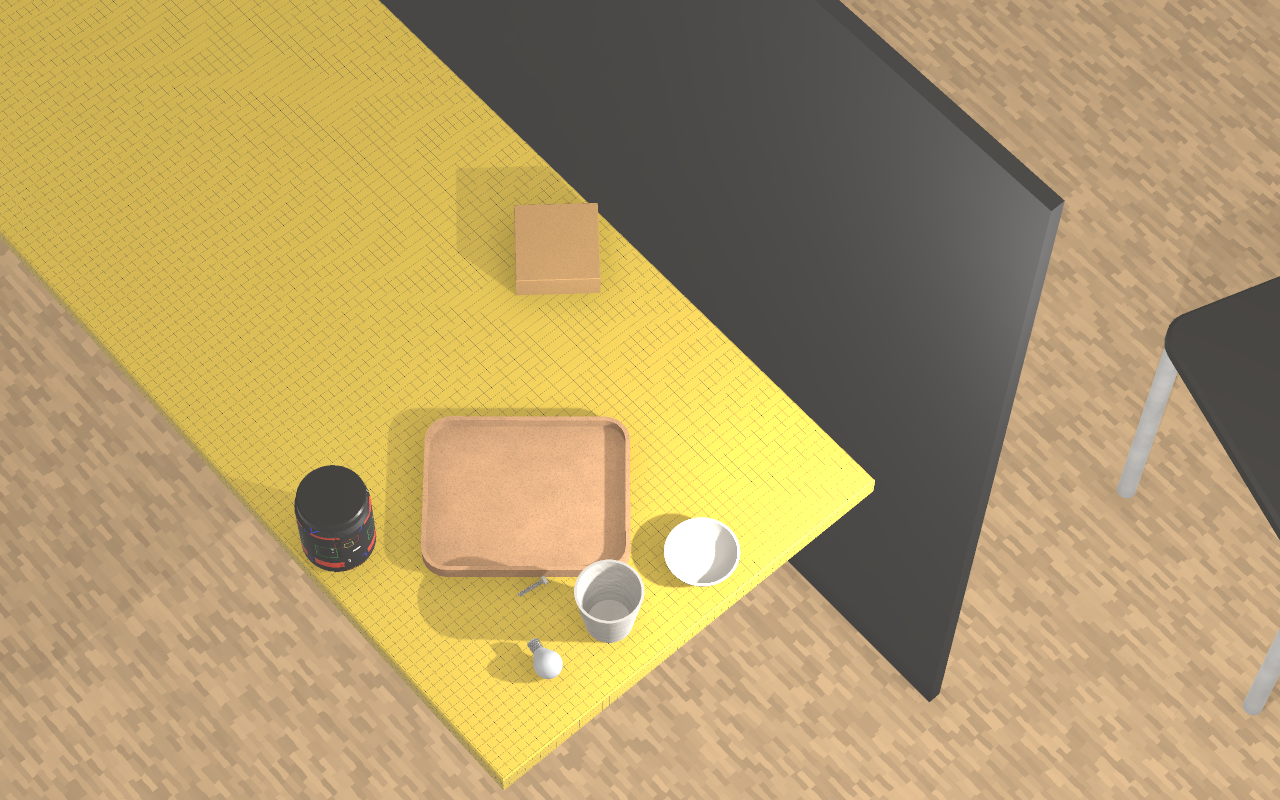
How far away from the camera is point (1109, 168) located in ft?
15.17

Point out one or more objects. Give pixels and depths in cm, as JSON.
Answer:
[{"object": "bulb", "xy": [545, 660], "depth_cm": 314.6}, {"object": "cup", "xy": [609, 599], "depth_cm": 321.1}]

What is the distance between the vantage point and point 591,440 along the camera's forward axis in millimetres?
3309

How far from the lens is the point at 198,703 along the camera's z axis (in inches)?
163.98

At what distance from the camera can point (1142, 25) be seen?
4.76 meters

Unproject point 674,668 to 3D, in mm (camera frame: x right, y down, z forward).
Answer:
(50, 387, 4199)

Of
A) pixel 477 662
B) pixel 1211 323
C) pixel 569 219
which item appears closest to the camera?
pixel 477 662

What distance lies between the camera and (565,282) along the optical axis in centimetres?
338.2

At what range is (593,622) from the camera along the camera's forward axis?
3.13m

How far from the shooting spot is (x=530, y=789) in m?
4.11

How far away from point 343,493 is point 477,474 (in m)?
0.19

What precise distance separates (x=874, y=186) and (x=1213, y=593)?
1.22 metres

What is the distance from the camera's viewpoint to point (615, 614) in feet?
10.51

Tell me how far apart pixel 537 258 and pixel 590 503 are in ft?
1.02

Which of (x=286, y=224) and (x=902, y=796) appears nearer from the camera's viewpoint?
(x=286, y=224)

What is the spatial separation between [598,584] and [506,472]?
0.626ft

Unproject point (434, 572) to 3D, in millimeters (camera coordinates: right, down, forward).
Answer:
(-228, 191, 3227)

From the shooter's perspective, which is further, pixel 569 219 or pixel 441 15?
pixel 441 15
